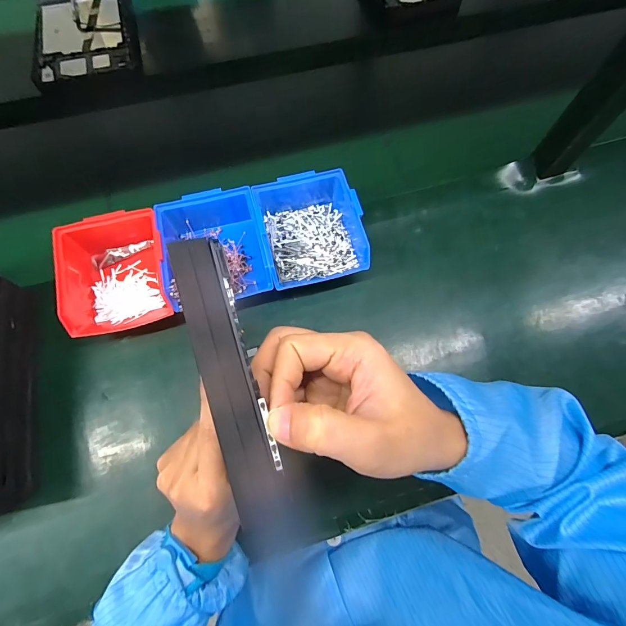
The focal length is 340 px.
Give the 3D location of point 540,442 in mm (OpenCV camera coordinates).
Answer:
(174, 99, 262)

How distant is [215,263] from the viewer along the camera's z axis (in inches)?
7.44

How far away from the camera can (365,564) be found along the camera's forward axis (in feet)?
1.27

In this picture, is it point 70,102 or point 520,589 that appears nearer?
point 520,589

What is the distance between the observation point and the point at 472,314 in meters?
0.45

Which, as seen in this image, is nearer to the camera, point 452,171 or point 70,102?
point 452,171

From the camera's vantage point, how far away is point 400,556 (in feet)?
1.22

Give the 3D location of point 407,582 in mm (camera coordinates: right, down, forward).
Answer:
(95, 272, 345)

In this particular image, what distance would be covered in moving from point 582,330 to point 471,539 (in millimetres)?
307

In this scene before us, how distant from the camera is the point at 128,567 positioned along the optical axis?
300mm

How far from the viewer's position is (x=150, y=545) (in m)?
0.32

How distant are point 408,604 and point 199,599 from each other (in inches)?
7.73

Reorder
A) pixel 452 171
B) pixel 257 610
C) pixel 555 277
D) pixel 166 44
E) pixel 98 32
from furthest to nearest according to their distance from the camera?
pixel 166 44, pixel 98 32, pixel 452 171, pixel 555 277, pixel 257 610

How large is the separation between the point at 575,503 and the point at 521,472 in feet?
0.28

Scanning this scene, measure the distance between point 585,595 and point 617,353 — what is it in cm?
31.2

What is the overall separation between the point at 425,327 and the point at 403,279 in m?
0.07

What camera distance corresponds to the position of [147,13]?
41.72 inches

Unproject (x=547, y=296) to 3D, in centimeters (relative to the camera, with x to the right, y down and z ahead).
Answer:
(31.2, -2.1, 45.5)

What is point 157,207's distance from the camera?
1.375 ft

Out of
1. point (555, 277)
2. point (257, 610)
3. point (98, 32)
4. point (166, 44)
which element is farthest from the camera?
point (166, 44)

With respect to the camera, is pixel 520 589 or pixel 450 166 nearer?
pixel 520 589

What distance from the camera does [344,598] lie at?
0.37 meters

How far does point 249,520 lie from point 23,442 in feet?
0.88
